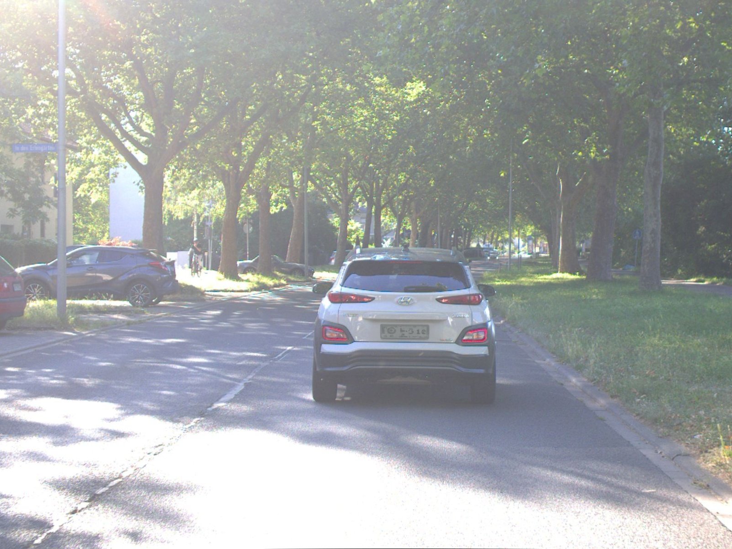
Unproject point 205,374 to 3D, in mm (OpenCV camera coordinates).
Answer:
(-1964, 1219, 19198)

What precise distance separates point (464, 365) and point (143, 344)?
37.7 ft

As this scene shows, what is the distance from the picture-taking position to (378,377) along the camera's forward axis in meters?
14.4

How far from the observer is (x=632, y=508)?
9493mm

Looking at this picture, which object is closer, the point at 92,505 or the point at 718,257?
the point at 92,505

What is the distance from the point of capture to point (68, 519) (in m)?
9.07

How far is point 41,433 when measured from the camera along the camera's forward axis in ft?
42.7

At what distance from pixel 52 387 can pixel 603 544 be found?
1004 cm

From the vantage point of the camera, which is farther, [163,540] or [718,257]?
[718,257]

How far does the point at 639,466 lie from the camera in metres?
11.3

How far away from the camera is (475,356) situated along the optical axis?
1448cm

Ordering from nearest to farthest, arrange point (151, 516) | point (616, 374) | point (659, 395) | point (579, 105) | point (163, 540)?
point (163, 540)
point (151, 516)
point (659, 395)
point (616, 374)
point (579, 105)

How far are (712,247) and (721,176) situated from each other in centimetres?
512

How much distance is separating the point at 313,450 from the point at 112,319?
2052 cm

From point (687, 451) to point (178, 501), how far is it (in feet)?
14.2

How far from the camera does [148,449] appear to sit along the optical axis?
12.1 metres

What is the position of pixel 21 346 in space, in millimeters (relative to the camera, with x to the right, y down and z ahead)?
(-5153, 1065, 23576)

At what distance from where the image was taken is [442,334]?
14495 millimetres

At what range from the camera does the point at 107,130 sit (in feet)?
171

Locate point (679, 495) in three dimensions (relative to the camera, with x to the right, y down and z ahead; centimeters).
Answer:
(201, 141, 1004)

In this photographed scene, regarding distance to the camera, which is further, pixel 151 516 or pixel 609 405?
pixel 609 405

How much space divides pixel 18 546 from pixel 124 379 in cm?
1019

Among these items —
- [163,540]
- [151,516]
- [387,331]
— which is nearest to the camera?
[163,540]
